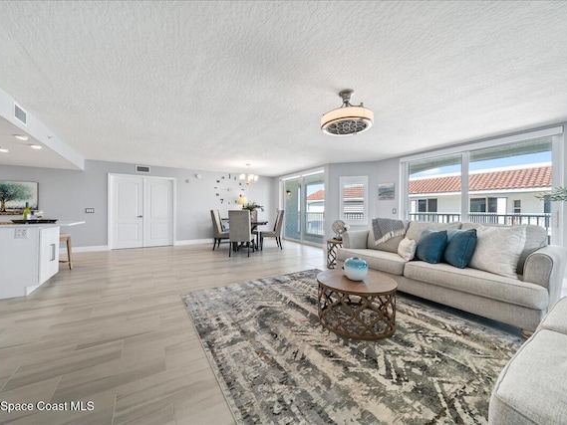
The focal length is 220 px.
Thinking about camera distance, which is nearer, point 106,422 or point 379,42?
point 106,422

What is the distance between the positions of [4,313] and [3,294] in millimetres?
572

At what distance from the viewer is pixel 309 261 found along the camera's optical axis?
183 inches

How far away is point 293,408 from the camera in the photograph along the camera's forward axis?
1179mm

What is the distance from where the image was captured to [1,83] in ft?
6.91

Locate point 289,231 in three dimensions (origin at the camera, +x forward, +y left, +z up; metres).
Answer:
(7.95, -0.19, -0.67)

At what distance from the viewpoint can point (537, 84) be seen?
7.47ft

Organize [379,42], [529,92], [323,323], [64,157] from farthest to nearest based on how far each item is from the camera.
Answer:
[64,157]
[529,92]
[323,323]
[379,42]

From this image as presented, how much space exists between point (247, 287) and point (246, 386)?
5.58 feet

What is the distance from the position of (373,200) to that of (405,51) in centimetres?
440

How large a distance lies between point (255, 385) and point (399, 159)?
5.37 metres

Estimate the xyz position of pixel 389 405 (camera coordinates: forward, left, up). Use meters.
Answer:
(1.22, -0.57, -1.04)

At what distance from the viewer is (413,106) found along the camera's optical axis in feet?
8.98

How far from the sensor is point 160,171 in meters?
6.34

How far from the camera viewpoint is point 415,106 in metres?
2.76

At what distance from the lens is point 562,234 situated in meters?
3.24

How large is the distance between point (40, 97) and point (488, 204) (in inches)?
265

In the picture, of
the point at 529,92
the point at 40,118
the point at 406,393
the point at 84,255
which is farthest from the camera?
the point at 84,255

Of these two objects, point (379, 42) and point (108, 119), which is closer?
point (379, 42)

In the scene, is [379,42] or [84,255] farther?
[84,255]

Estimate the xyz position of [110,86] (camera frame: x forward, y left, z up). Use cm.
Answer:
(224, 178, 130)

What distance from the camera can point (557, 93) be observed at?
8.05ft

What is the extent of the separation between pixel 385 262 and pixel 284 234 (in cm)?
533
